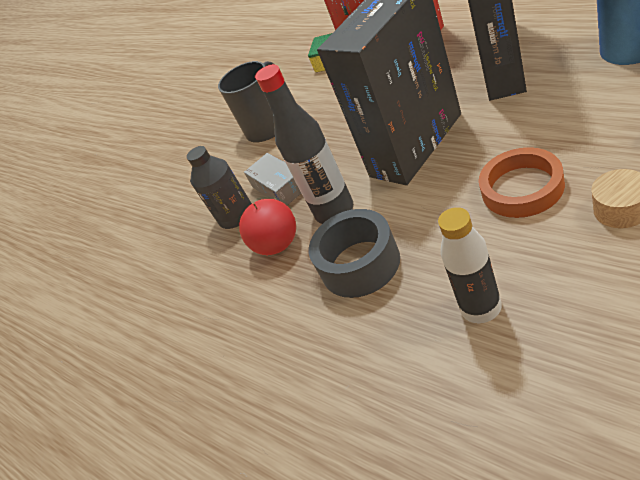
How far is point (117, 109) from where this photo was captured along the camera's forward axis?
1.362 meters

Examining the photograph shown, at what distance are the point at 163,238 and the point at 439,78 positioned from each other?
481 mm

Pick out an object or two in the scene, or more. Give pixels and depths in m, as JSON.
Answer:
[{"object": "mug", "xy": [248, 101], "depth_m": 1.012}, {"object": "bottle", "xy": [468, 267], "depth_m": 0.611}]

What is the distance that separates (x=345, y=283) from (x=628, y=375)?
312mm

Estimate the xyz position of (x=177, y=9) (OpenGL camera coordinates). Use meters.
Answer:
(-0.373, 0.603, -1.641)

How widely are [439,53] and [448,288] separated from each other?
33.0 cm

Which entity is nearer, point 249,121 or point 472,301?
point 472,301

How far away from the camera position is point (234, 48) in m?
1.358

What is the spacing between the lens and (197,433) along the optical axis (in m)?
0.711

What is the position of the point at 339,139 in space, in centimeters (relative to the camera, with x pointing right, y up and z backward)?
(3.1, 15.9, -99.4)

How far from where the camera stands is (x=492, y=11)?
0.822 m

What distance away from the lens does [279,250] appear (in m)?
0.841

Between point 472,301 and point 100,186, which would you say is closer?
point 472,301

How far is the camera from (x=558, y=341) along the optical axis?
629mm

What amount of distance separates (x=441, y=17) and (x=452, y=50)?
3.42 inches

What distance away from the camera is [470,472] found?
57.3cm

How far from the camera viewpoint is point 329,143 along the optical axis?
39.23 inches

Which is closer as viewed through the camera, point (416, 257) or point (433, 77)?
point (416, 257)
